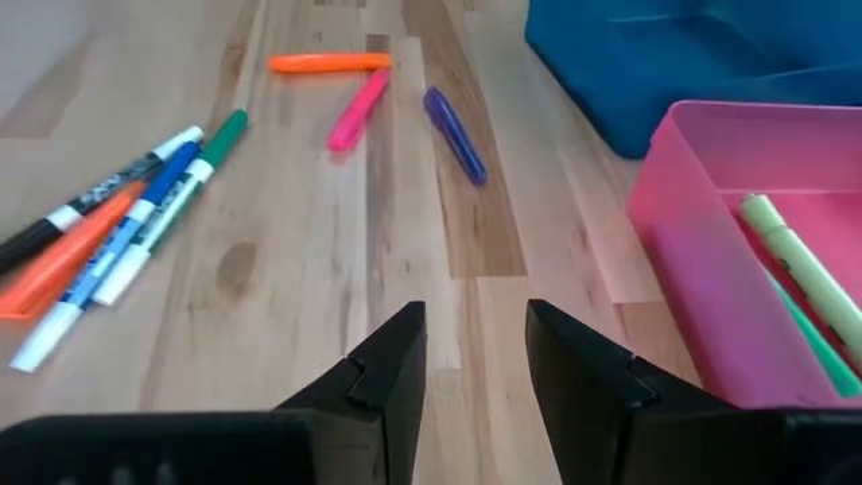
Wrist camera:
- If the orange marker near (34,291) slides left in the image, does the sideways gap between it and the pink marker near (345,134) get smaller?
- no
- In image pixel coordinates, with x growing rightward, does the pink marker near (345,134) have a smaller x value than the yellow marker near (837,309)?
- yes
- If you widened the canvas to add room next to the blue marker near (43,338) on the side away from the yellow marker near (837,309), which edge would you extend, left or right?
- left
